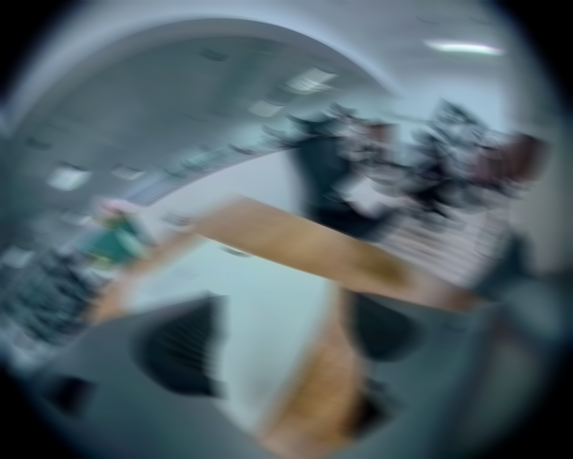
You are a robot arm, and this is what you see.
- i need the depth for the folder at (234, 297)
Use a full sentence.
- The distance from the camera to the folder at (234, 297) is 138 mm.
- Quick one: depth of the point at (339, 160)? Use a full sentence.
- The estimated depth of the point at (339, 160) from the camera is 1022 mm.
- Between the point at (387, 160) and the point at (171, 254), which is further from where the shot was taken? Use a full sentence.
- When the point at (171, 254) and the point at (387, 160) are compared by camera distance, the farther is the point at (387, 160).
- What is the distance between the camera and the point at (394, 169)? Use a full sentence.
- Judging by eye, the point at (394, 169) is 2881 mm from the camera.
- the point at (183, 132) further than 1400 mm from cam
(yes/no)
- Yes
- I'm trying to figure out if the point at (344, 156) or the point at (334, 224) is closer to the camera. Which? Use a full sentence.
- Of the point at (344, 156) and the point at (334, 224), the camera is closer to the point at (334, 224).
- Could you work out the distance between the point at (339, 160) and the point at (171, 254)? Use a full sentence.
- Measured point to point, the point at (339, 160) and the point at (171, 254) are 1257 mm apart.
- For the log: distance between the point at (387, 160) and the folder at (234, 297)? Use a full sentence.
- Between the point at (387, 160) and the folder at (234, 297), the distance is 4904 mm.
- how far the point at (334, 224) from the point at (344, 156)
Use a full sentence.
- The real-world distance between the point at (334, 224) and the point at (344, 156) is approximately 655 mm.
